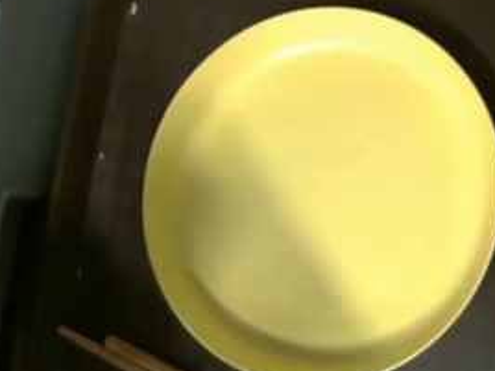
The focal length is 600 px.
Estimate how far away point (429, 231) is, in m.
0.291
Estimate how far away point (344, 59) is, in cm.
30.7
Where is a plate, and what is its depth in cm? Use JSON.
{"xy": [324, 202], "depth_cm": 30.9}
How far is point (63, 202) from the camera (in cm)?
36.2
